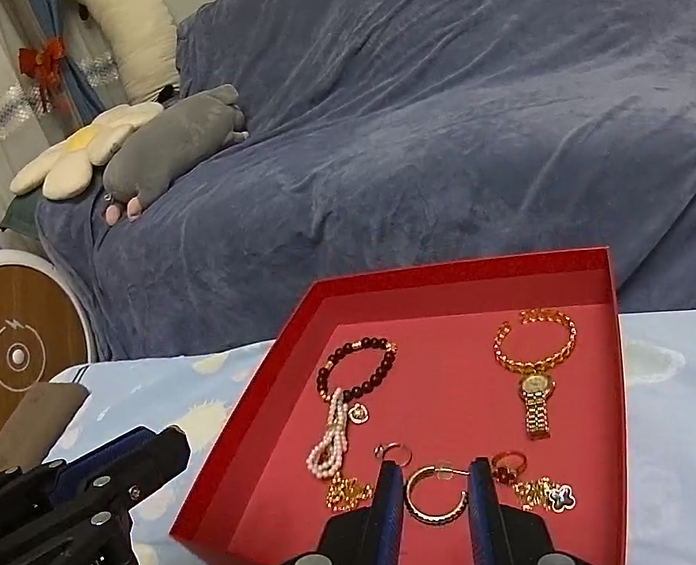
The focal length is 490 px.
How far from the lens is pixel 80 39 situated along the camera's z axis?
160.2cm

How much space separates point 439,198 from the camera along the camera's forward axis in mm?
742

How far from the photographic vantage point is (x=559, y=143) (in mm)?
646

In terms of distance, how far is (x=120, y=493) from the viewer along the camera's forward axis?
14.0cm

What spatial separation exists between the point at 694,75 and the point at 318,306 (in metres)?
0.79

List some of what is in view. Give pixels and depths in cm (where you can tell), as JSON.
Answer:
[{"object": "flower chain", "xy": [548, 495]}, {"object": "gold watch", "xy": [536, 396], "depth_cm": 26.7}, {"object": "pearl strand", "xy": [329, 447]}, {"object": "dark bead bracelet", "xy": [355, 369]}, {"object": "red tray", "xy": [619, 436]}, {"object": "small ring", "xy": [394, 453]}]

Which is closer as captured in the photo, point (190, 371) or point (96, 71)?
point (190, 371)

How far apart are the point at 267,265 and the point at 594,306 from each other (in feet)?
2.27

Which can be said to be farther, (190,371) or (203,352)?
(203,352)

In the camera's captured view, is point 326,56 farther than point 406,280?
Yes

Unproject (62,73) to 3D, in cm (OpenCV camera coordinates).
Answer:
(-104.7, -76.9, 141.0)

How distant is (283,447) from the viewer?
0.33 meters

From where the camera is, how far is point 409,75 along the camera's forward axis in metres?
1.02

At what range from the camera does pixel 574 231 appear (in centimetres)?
66.2

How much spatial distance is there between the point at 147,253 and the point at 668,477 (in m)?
1.07

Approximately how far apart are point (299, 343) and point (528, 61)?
2.708 ft

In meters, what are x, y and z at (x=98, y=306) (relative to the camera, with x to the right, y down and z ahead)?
(-0.674, 0.043, 1.181)

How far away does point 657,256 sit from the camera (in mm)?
616
